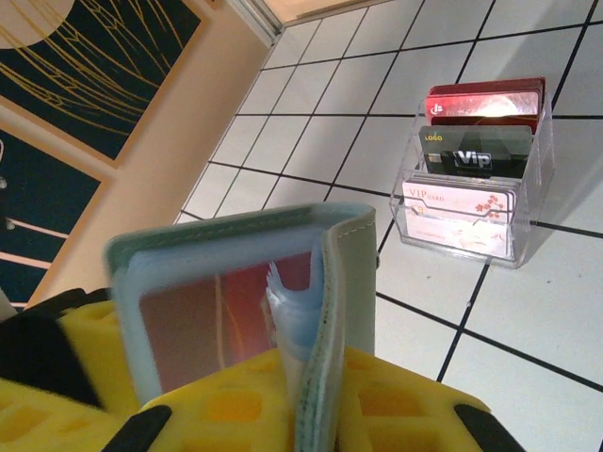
If the picture loses rows of pixels from its top, does the pink card near (457, 202) outlast the red card near (485, 99)?
=> yes
After turning this image 90 degrees to the right, is the dark card near (476, 155) in the bottom or top half?
=> bottom
From the camera's perspective, is 'to the right of the reddish card near (212, 325)' a wrong description of where the pink card near (457, 202) is?
=> no
After rotating the image 180 degrees, is the reddish card near (212, 325) on the left or right of the dark card near (476, 155)?
=> right
Which direction should the dark card near (476, 155) be pushed, toward the camera or away from the camera, so it ends up the same distance from the lens as the reddish card near (212, 325)?
=> toward the camera
Considering only the dark card near (476, 155) and the reddish card near (212, 325), is the dark card near (476, 155) in the foreground or the background?
=> the background
